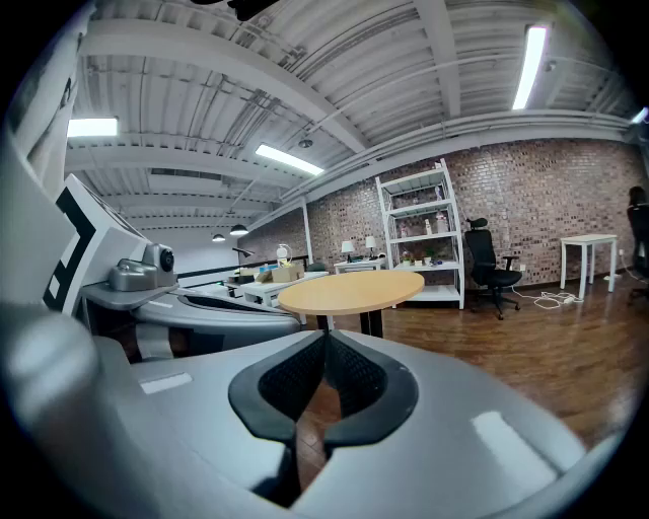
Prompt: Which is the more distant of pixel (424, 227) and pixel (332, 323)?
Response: Pixel (424, 227)

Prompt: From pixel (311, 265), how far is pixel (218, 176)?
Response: ~272 cm

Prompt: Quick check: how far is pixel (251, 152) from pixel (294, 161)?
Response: ~109 cm

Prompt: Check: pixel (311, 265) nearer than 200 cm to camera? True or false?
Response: False

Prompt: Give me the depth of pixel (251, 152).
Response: ~235 cm

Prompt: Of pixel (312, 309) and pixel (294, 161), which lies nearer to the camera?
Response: Pixel (312, 309)

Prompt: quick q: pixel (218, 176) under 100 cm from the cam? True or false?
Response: False

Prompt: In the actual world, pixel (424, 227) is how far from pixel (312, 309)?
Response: ~250 cm

